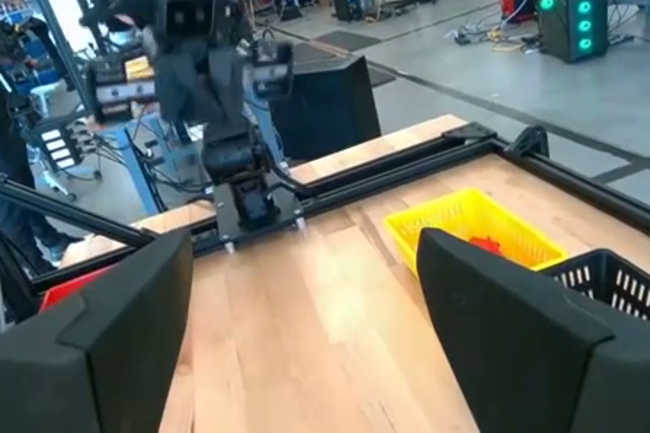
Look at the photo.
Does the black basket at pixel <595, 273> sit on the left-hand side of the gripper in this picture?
no
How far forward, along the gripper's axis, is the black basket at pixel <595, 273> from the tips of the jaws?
Something like 24.1 centimeters.
